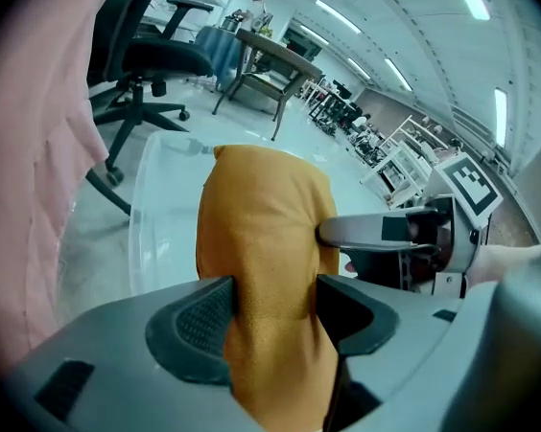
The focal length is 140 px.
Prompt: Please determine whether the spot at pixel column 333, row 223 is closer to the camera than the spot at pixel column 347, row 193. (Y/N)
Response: Y.

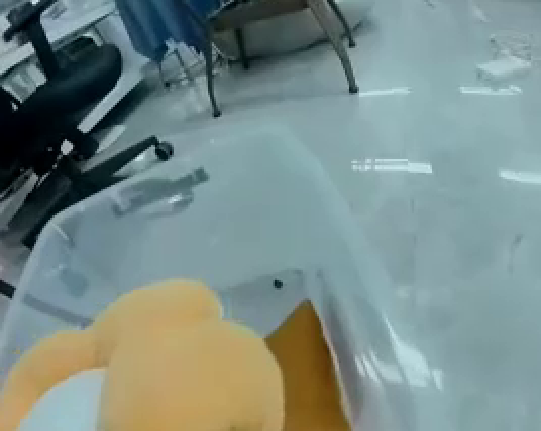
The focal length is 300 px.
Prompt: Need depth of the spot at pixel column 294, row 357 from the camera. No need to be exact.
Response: I'd say 0.3 metres.

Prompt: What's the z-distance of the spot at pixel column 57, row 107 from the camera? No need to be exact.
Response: Close to 0.5 metres.

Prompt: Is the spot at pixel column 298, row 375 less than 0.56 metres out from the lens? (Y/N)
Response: Y.

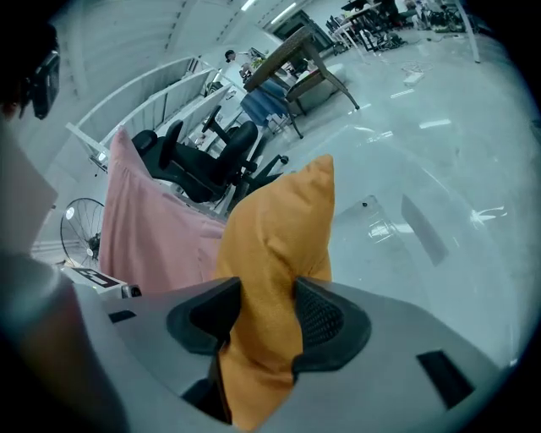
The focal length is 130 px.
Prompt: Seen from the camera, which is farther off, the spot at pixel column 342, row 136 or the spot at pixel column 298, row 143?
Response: The spot at pixel column 298, row 143.

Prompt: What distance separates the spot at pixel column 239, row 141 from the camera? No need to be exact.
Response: The depth is 0.5 metres.

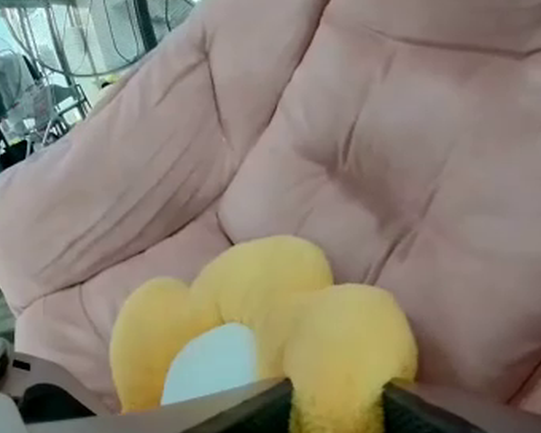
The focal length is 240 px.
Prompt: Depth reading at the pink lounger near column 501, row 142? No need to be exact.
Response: About 0.1 metres from the camera.

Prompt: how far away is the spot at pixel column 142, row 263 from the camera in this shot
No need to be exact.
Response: The spot at pixel column 142, row 263 sits about 0.3 metres away.

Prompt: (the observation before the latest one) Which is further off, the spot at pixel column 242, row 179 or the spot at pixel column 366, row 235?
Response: The spot at pixel column 242, row 179, by depth.

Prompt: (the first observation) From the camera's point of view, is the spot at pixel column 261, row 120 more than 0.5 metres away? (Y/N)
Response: Y.

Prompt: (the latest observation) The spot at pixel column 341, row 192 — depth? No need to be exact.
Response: That's 0.2 metres.

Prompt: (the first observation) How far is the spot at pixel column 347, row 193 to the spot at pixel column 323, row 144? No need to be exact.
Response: roughly 1.0 metres

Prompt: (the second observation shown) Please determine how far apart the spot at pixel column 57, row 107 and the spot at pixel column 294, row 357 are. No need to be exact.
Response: Looks like 0.6 metres.

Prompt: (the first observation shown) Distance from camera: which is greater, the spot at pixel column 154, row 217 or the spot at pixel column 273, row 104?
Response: The spot at pixel column 273, row 104, it's more distant.

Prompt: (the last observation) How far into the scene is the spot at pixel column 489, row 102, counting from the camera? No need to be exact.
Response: It's roughly 0.1 metres from the lens.

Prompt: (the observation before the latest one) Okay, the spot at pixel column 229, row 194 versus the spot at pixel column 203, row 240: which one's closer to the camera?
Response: Looks like the spot at pixel column 203, row 240.

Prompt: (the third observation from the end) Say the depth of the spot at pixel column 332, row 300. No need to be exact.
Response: Approximately 0.3 metres.

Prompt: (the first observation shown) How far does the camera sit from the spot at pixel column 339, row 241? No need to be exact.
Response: I'd say 0.1 metres.

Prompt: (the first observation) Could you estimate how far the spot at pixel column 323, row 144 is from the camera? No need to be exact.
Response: It's roughly 1.9 metres from the lens.

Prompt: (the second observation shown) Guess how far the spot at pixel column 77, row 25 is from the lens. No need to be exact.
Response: Looks like 1.3 metres.

